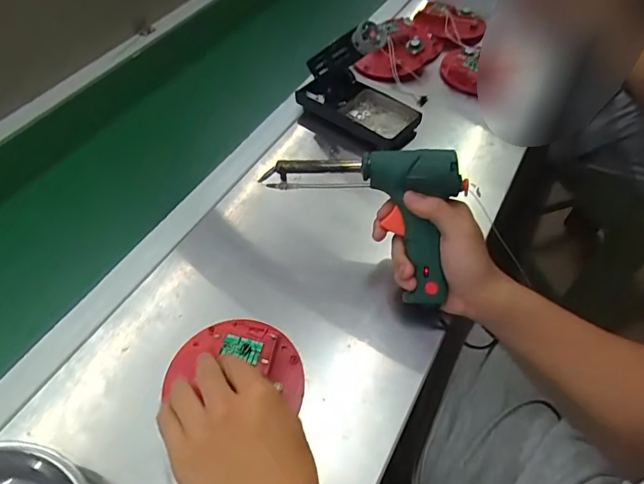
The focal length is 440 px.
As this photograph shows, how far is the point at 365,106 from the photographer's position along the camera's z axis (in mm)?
634

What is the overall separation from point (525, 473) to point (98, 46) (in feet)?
3.553

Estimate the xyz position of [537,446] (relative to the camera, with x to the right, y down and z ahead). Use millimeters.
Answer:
(233, 221, 480)

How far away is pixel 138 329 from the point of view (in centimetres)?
43.7

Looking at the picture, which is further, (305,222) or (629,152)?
(629,152)

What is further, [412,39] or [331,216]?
[412,39]

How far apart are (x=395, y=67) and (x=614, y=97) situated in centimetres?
44.8

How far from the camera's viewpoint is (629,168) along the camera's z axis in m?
0.870

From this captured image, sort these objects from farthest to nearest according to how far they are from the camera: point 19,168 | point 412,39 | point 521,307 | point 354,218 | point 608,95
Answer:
point 19,168, point 608,95, point 412,39, point 354,218, point 521,307

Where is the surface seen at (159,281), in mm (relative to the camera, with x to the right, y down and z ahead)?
(-174, 42, 473)

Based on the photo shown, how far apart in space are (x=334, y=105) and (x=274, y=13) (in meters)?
0.462

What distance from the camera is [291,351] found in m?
0.409

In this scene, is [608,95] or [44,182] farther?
[44,182]

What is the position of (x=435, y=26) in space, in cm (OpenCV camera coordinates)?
(19.7, -37.3, 76.9)

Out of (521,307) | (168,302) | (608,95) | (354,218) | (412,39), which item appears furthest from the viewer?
(608,95)

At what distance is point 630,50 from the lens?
2.484 ft

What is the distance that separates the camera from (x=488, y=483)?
0.466 metres

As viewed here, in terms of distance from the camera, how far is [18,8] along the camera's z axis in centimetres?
89.0

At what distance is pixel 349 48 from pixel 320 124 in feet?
0.379

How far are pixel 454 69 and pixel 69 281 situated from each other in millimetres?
916

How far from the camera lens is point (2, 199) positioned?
0.916 m

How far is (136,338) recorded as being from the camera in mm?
430

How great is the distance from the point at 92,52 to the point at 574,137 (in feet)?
3.348
